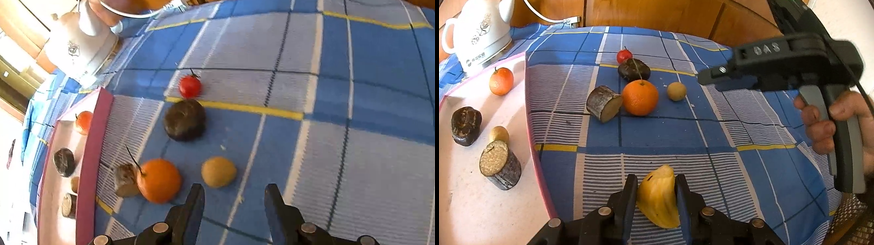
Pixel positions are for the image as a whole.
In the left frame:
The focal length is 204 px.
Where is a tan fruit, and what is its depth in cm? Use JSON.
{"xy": [219, 172], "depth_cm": 15.8}
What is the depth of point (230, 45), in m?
0.241
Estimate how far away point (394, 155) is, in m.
0.127
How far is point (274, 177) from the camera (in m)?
0.158
